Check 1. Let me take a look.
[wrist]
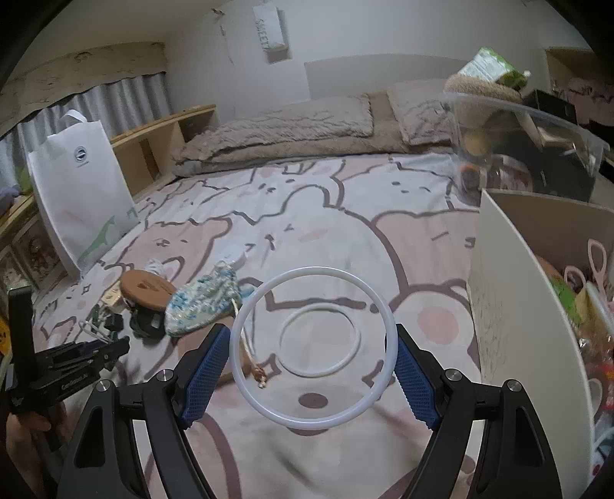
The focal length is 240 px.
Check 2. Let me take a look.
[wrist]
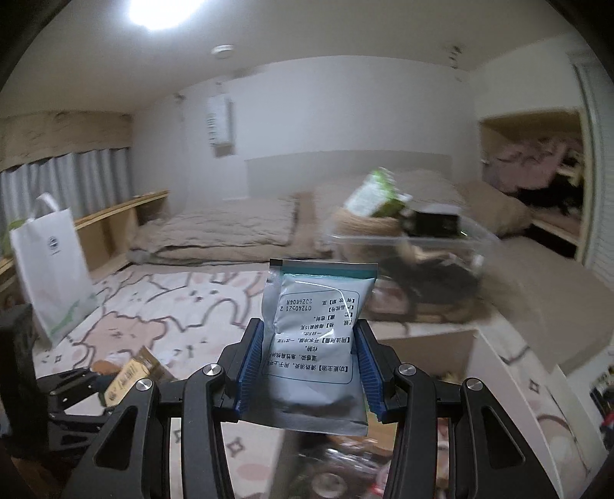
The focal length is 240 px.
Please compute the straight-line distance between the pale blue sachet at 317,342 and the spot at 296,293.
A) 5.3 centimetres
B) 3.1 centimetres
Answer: B) 3.1 centimetres
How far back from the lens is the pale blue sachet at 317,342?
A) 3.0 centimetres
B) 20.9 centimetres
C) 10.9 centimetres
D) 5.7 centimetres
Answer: C) 10.9 centimetres
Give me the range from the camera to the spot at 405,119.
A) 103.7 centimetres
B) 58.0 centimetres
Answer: A) 103.7 centimetres
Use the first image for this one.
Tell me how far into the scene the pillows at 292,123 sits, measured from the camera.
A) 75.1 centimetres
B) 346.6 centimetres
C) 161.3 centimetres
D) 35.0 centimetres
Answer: A) 75.1 centimetres
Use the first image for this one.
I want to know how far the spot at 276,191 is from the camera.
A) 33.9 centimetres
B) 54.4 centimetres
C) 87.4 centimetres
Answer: B) 54.4 centimetres
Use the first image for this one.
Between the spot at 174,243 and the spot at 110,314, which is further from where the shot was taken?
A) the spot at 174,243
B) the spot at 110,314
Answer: A) the spot at 174,243
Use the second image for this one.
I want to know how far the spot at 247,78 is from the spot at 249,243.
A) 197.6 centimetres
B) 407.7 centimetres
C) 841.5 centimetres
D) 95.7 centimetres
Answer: D) 95.7 centimetres
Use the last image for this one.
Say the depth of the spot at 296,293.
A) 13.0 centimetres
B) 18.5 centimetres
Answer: A) 13.0 centimetres
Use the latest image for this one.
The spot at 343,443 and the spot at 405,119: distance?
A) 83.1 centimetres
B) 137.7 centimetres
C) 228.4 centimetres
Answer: B) 137.7 centimetres
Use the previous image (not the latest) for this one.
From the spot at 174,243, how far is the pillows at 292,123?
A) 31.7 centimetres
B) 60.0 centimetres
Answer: B) 60.0 centimetres
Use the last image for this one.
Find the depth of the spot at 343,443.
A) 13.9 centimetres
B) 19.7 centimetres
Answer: B) 19.7 centimetres
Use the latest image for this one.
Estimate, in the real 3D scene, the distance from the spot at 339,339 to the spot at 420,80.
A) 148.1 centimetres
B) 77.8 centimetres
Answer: A) 148.1 centimetres
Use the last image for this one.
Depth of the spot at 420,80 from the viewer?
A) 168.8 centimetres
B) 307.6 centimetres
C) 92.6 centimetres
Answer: C) 92.6 centimetres
